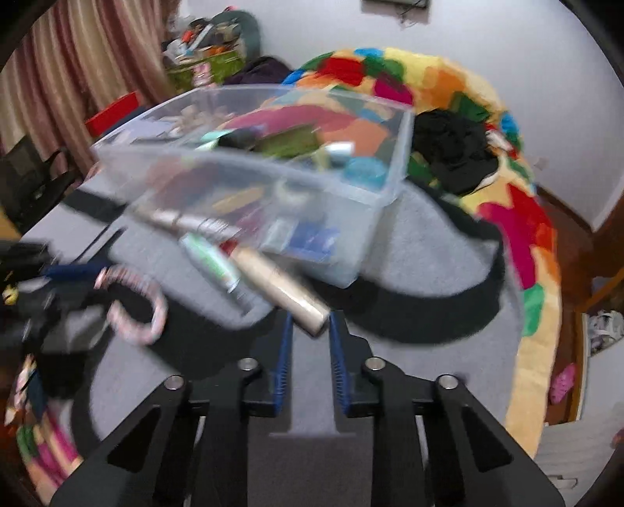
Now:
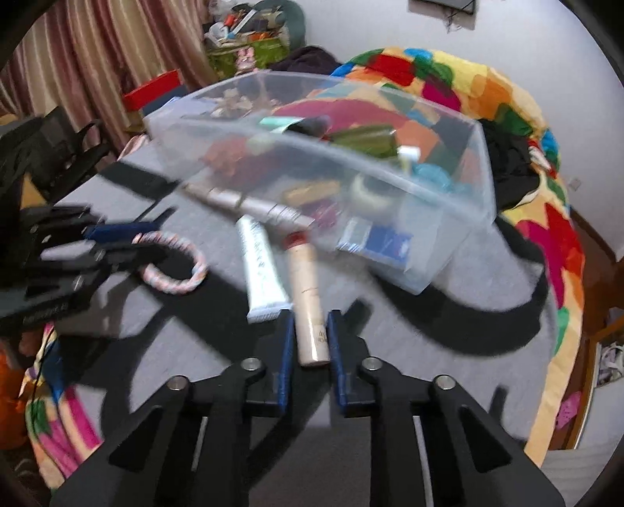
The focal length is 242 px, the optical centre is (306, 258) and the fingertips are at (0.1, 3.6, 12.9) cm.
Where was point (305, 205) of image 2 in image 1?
[230, 215]
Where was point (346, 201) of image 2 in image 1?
[270, 204]
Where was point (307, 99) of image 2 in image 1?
[258, 109]
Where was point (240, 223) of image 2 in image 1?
[183, 240]
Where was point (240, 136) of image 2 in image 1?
[172, 157]
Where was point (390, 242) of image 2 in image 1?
[313, 238]
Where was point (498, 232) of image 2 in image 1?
[441, 215]
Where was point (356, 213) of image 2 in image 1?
[280, 214]
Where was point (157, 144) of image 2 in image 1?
[106, 171]
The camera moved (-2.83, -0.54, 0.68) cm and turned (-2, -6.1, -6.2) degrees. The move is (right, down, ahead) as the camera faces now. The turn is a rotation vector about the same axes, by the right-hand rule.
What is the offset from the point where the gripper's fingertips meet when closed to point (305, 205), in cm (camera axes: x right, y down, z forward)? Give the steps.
In image 1: (230, 215)
Lens distortion: too large to triangulate
Estimated depth ≈ 13.6 cm
Right of the camera = (x - centre x) * depth / focal length = (305 - 306) * 13.6 / 242 = -0.1 cm
Down from the camera = (y - centre y) * depth / focal length = (205 - 258) * 13.6 / 242 = -3.0 cm
From the fingertips = (right, down, depth) - fingertips = (-0.1, -3.0, 13.6) - (0.1, 3.6, 12.9) = (-0.2, -6.6, 0.7) cm
Would closing now pinch that exact spot? no
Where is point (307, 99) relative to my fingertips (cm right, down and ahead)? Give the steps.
In image 1: (258, 109)
Lens distortion: too large to triangulate
Estimated depth ≈ 23.0 cm
Right of the camera ≈ 0.1 cm
Down from the camera ≈ -18.0 cm
From the fingertips = (right, down, depth) - fingertips = (0.1, -18.0, 23.0) - (0.1, 3.6, 12.9) = (0.0, -21.6, 10.1) cm
Would closing now pinch that exact spot? no
